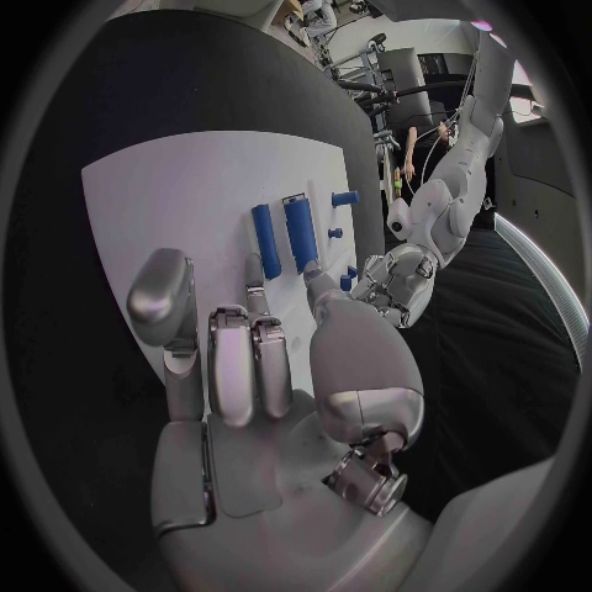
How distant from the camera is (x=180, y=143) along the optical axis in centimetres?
8.8

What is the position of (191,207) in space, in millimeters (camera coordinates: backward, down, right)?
(-104, -53, -75)

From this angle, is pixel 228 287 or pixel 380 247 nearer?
pixel 228 287

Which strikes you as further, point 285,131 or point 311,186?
point 311,186

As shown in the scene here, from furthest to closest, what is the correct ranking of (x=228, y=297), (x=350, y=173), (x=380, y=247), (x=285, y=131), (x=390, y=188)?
(x=390, y=188), (x=380, y=247), (x=350, y=173), (x=285, y=131), (x=228, y=297)

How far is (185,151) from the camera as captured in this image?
3.61 inches

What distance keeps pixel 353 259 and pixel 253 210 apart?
258 mm

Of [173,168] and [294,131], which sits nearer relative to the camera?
[173,168]

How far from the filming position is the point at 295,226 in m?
0.156

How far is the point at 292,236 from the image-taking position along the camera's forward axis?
160 mm

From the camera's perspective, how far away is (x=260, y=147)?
0.470 feet

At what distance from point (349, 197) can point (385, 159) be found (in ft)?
4.336

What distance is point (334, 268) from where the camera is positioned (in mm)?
271

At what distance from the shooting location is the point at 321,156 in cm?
22.6

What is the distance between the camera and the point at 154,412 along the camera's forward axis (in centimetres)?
9.2

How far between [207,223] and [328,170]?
217mm

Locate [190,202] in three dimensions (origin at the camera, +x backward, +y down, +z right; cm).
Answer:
(-10.3, -5.6, -7.6)

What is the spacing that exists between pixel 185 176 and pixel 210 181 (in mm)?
21

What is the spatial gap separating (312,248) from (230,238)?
3.23 inches

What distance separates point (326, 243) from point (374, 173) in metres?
0.462

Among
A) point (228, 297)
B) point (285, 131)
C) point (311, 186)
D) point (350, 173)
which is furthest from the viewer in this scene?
point (350, 173)

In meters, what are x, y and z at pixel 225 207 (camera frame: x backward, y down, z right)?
(-0.125, -0.059, -0.056)

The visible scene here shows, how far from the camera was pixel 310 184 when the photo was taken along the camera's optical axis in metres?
0.208
